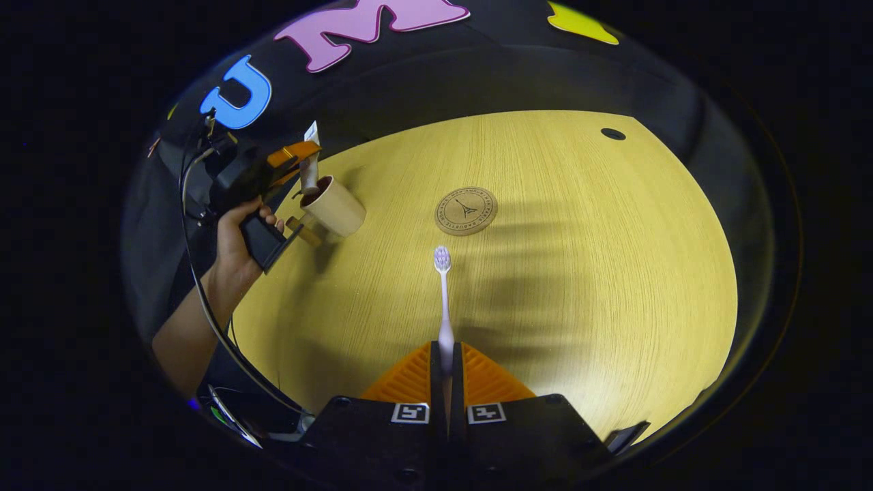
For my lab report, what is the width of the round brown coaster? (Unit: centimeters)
Approximately 9.4 cm.
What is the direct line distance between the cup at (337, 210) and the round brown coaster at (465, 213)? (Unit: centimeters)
Approximately 20.5 cm.
